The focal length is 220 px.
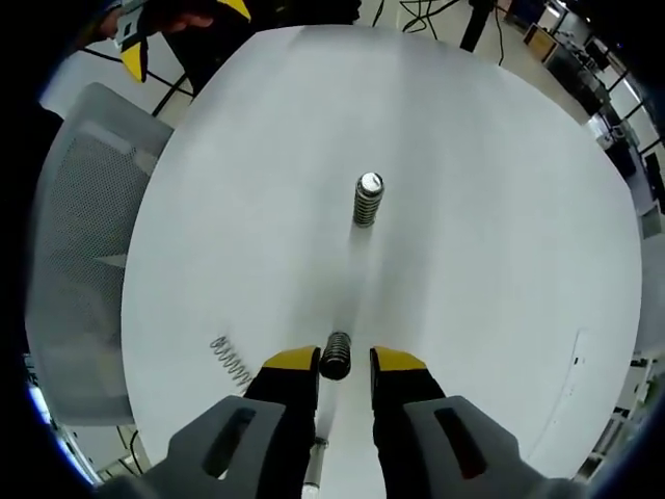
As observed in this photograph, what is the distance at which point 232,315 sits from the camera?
155 millimetres

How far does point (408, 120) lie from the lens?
0.595ft

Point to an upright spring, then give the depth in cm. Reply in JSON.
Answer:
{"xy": [335, 357], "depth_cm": 10.1}

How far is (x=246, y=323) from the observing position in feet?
0.51

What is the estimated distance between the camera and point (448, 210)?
0.17 m

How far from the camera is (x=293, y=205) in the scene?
0.17 meters

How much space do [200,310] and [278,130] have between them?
17.9cm

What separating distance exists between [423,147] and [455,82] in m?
0.15

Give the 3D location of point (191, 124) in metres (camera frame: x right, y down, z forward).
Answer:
(-0.186, -0.162, 0.191)

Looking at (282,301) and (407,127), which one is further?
(407,127)

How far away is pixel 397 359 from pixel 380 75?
28.1 cm

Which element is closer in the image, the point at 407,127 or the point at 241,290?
the point at 241,290

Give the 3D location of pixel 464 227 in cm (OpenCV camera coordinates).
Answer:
(10.4, -2.3, 16.3)

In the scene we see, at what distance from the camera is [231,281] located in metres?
0.16

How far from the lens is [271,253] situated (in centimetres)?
16.3

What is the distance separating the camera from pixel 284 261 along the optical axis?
16.1 cm

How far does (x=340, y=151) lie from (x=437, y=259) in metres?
0.12
